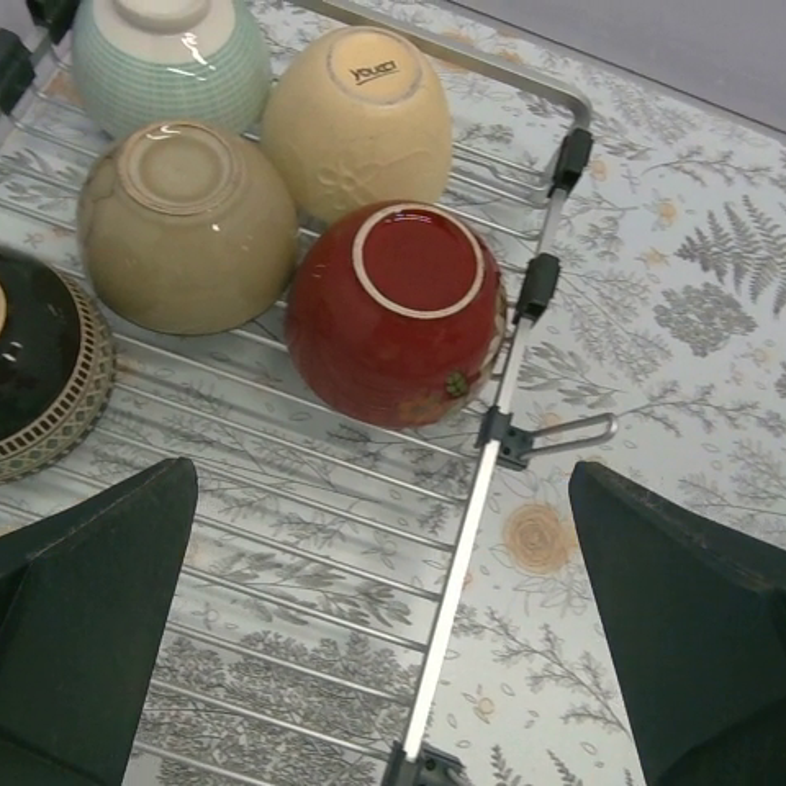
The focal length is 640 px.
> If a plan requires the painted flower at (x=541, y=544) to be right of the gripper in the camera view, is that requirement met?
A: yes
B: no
A
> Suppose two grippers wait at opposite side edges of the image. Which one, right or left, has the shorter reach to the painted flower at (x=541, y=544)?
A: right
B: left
A
